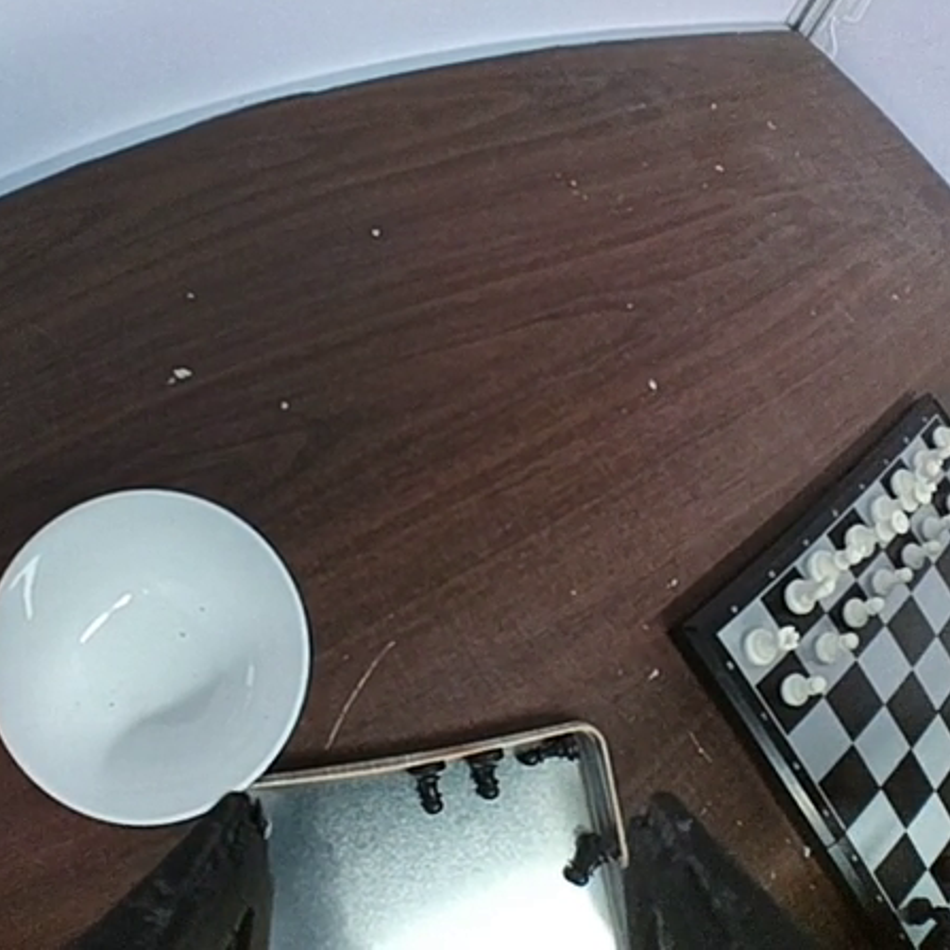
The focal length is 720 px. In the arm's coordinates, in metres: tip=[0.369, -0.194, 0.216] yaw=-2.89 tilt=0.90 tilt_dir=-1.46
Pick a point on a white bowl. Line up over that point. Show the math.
White bowl: at (147, 632)
Where the gripper would land: (361, 802)
Offset right in the picture ≈ -0.094 m
Offset up in the picture ≈ 0.063 m
Picture right, in the arm's axes = (cos(yaw), sin(yaw)) = (cos(-2.89), sin(-2.89)) = (-0.969, -0.249)
Picture up, in the arm's axes = (-sin(yaw), cos(yaw)) = (0.249, -0.969)
Move = offset right × picture right + offset up × picture up = -0.094 × (-0.969, -0.249) + 0.063 × (0.249, -0.969) = (0.107, -0.038) m
Goal = tip + move = (0.369, -0.194) + (0.107, -0.038) = (0.476, -0.232) m
Distance to move = √(0.107² + (-0.038)²) = 0.114 m
Lined up already (within 0.02 m)? 0.114 ≥ 0.02, so no
